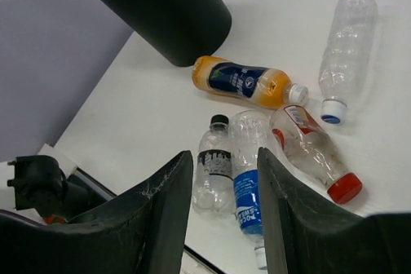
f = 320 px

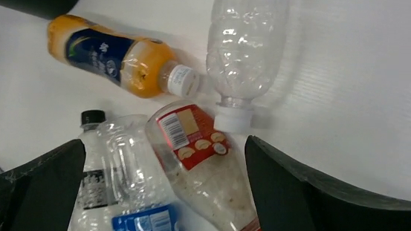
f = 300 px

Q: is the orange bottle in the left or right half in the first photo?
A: right
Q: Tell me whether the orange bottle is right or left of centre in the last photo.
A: left
